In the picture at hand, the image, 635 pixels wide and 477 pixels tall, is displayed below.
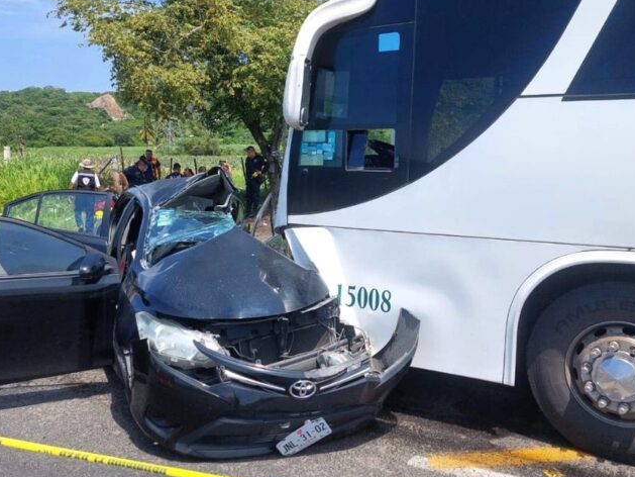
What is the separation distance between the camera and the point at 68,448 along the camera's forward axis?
170 inches

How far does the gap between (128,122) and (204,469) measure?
257ft

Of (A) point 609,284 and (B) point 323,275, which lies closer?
(A) point 609,284

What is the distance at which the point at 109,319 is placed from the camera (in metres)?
5.10

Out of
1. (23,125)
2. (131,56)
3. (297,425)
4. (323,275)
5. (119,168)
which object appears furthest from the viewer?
(23,125)

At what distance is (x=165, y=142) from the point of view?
1063 inches

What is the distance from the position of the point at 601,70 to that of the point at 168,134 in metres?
19.1

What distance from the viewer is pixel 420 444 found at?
14.4ft

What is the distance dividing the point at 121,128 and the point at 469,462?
7490 cm

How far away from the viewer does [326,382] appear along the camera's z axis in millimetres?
3964

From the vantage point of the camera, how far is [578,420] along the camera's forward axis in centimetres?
410

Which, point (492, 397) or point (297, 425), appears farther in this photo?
point (492, 397)

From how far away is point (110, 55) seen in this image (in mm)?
15912

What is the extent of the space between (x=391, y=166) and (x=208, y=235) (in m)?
1.46

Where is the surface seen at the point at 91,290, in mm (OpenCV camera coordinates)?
(-1593, 366, 5023)

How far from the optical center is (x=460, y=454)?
425 centimetres

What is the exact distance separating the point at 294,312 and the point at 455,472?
1277mm

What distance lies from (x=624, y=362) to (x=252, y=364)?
6.61 feet

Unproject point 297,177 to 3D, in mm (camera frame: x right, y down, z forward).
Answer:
(-144, -431, 5097)

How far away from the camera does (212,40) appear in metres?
16.5

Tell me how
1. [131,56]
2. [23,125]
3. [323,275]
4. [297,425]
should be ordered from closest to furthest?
[297,425] < [323,275] < [131,56] < [23,125]

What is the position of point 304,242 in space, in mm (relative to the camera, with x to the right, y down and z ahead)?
(-92, 25, 5013)
